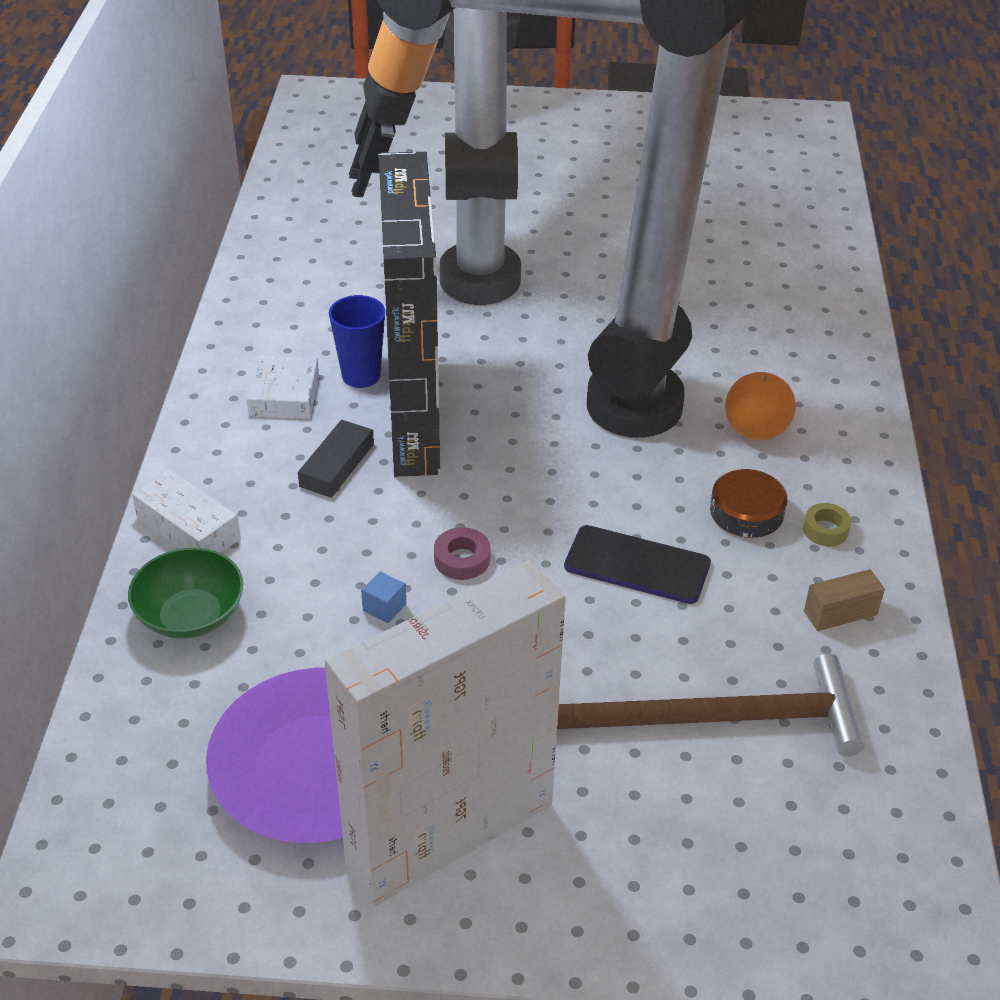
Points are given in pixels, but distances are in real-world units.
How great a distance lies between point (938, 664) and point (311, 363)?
0.83 metres

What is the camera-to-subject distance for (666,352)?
1.76 metres

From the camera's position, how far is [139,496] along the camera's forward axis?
5.514 feet

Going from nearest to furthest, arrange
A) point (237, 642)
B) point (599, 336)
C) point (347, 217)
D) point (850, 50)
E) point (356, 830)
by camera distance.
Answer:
point (356, 830), point (237, 642), point (599, 336), point (347, 217), point (850, 50)

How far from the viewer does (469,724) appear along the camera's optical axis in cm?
126.5

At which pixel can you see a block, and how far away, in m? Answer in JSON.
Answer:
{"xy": [843, 600], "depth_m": 1.580}

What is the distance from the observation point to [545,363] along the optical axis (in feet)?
6.31

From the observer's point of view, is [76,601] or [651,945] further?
[76,601]

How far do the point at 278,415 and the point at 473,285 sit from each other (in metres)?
0.33

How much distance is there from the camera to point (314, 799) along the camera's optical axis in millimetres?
1435

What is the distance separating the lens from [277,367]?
1864 millimetres

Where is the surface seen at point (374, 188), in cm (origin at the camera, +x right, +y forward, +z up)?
(-18.5, 221.3, 45.9)

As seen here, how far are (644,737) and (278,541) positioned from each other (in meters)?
0.48

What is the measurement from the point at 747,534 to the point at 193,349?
29.60 inches

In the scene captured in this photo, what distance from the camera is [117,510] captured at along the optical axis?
2009 mm

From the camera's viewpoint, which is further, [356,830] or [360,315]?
[360,315]

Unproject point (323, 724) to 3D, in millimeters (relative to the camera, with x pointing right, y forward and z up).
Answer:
(-176, 1499, -224)

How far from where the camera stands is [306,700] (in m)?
1.51
